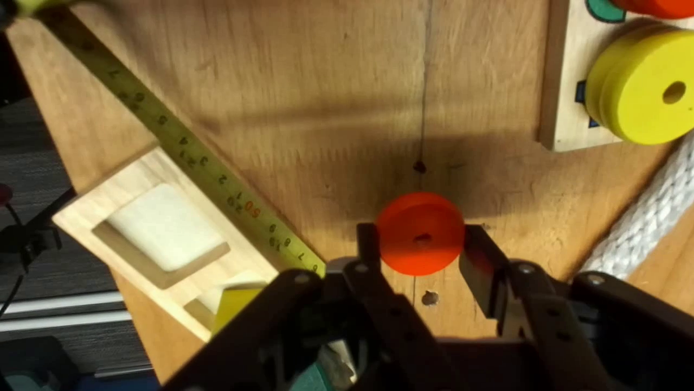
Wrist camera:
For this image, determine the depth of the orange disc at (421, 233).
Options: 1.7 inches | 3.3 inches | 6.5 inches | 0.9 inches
6.5 inches
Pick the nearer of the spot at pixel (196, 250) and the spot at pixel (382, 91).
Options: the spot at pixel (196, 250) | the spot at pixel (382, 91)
the spot at pixel (382, 91)
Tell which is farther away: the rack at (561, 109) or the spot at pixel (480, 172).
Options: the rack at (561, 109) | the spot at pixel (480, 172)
the spot at pixel (480, 172)
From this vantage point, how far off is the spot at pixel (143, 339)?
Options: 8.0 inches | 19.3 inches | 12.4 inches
8.0 inches
